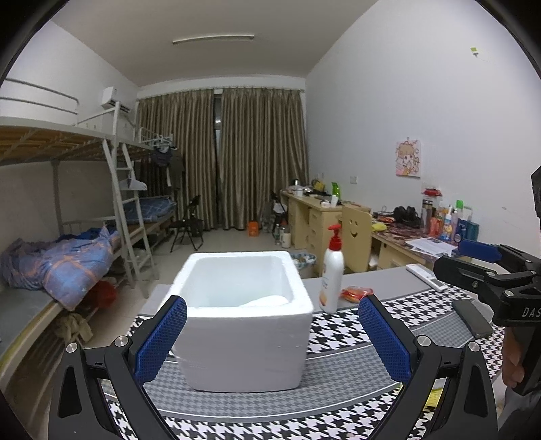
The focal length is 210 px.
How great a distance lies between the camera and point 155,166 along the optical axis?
10.893 ft

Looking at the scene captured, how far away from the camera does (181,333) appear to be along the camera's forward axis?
0.651 ft

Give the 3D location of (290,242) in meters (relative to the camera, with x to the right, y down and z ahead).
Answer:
(0.256, 0.098, 2.986)

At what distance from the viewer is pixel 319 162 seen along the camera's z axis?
3.26 metres

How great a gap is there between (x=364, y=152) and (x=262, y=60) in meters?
2.54

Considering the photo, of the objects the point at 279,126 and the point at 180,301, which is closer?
the point at 180,301

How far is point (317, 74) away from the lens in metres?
2.77

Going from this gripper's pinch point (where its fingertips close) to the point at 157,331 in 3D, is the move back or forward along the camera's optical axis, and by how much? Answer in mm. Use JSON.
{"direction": "back", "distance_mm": 56}

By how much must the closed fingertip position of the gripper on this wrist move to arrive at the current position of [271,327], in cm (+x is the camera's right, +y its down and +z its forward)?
(-0.1, 6.1, 7.5)

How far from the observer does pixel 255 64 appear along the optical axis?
2.80 meters

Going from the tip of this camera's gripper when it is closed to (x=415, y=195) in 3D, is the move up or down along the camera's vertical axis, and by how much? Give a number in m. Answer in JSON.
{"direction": "up", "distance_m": 0.349}

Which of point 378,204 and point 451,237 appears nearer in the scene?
point 451,237

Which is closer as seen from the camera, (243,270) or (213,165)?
(243,270)

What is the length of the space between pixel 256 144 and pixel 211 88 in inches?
58.27

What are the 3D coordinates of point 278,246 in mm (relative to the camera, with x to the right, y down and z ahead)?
(84, 154, 3054)

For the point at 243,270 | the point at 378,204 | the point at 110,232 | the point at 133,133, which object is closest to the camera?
the point at 243,270

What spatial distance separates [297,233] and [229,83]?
310.8 cm

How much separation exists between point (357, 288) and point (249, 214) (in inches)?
137.38

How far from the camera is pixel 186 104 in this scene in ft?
10.14

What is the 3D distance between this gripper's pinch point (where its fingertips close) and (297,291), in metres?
0.12

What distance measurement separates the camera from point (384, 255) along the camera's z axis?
1033mm

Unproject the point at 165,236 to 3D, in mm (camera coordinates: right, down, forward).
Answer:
(-1787, 18, 3152)

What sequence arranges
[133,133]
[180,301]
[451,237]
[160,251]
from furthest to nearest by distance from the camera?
[133,133]
[160,251]
[451,237]
[180,301]

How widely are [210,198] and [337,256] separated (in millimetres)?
3569

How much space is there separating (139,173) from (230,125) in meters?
1.96

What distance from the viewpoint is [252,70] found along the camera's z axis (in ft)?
9.92

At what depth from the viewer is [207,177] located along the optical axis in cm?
356.4
